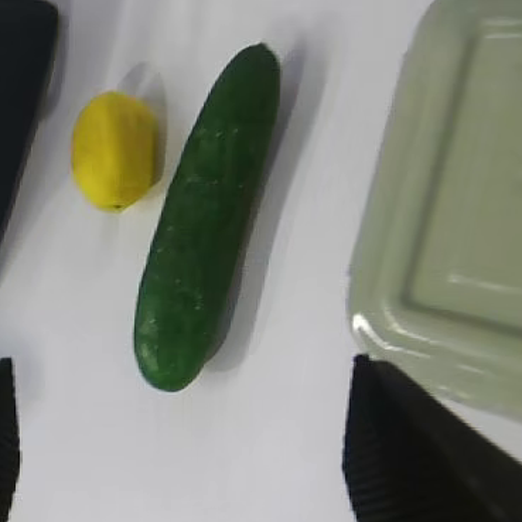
Operator: If you were moving the lemon instead, would you move it right or left, as the camera sees it, to put it dead centre?
Robot: right
Operator: Hit the lemon from its right side, as seen in the image: would it move toward the picture's middle?
Robot: no
Operator: Printing this photo line by line beginning at the top, would the green cucumber start printing later than the lemon?
Robot: yes
Operator: Sorting the green cucumber and the lemon by pixel row counted from the top, smallest first, which ends up first in the list: the lemon or the green cucumber?
Robot: the lemon
